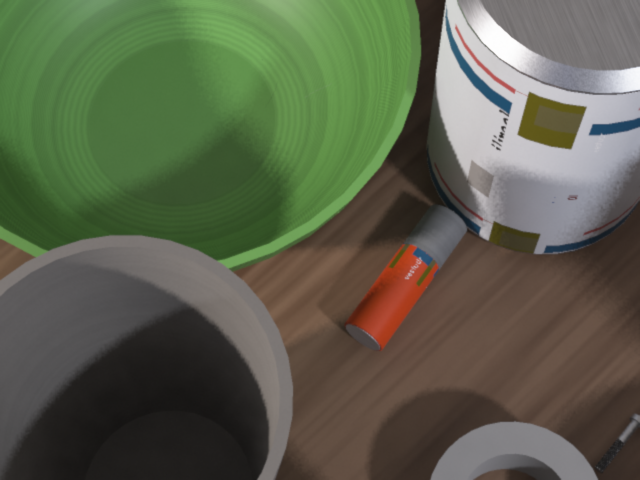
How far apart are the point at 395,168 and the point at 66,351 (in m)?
0.140

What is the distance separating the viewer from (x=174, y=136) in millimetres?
418

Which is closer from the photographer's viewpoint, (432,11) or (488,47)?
(488,47)

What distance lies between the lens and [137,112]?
1.385 feet

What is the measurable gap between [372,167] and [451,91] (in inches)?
1.24

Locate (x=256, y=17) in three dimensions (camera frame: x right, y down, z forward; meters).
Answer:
(-0.022, -0.078, 0.432)

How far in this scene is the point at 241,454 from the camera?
373 millimetres

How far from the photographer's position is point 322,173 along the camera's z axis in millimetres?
397

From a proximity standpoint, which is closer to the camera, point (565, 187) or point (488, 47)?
point (488, 47)

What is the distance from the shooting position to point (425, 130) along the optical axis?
0.422m

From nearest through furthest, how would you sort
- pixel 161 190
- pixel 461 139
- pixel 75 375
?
pixel 75 375, pixel 461 139, pixel 161 190

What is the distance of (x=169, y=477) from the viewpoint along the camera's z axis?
1.216 feet

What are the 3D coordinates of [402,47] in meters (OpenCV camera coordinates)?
(0.026, -0.060, 0.381)

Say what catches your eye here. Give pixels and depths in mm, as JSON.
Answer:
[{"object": "bolt", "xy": [619, 443], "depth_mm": 373}]

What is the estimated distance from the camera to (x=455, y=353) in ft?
1.278

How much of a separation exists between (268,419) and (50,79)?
0.558 ft

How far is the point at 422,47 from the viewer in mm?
436

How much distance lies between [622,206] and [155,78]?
16.4cm
